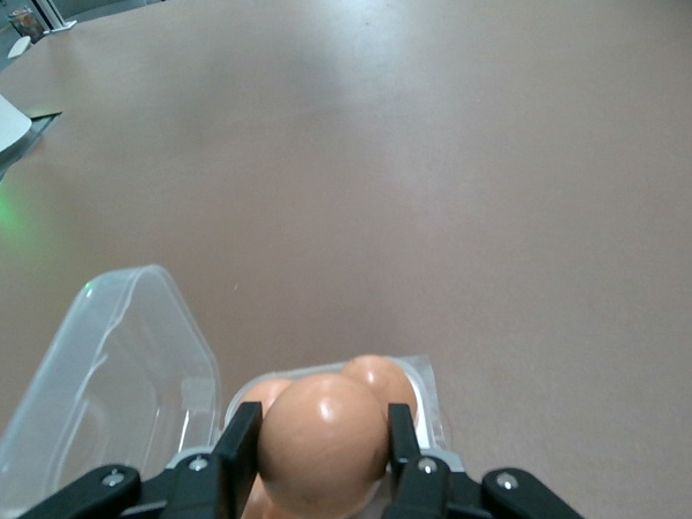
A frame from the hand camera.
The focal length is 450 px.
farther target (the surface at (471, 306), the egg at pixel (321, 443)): surface at (471, 306)
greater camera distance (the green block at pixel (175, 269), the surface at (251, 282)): green block not visible
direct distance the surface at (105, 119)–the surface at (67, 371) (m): 0.616
